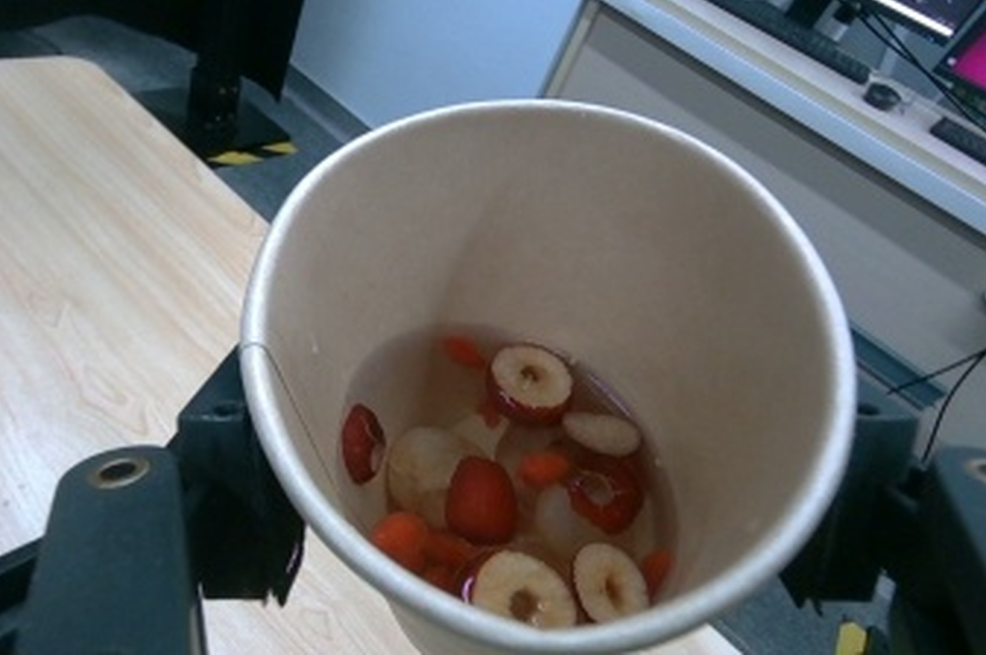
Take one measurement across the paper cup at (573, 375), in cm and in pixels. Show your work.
True span ≈ 6.8 cm
Opposite edges: (244, 375), (852, 375)
Span in pixels = 852 − 244 = 608 px
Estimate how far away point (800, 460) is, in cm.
7.1
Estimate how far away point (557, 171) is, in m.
0.109
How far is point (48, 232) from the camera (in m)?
0.448
